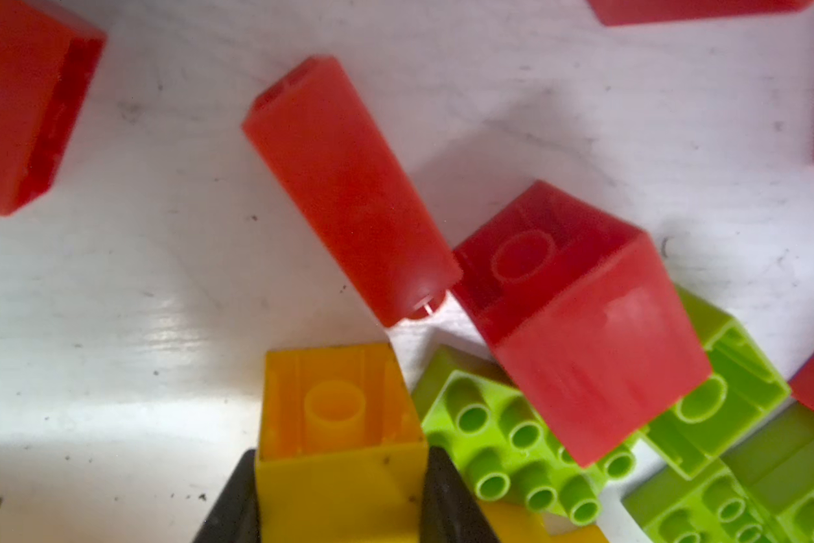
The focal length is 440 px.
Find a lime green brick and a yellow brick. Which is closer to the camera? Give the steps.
Lime green brick: pixel (697, 516), depth ≈ 13.9 cm
Yellow brick: pixel (343, 446), depth ≈ 8.3 cm
Comparison: 8.3 < 13.9
Closer: yellow brick
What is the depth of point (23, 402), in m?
0.100
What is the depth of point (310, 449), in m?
0.083
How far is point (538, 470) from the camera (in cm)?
11.8
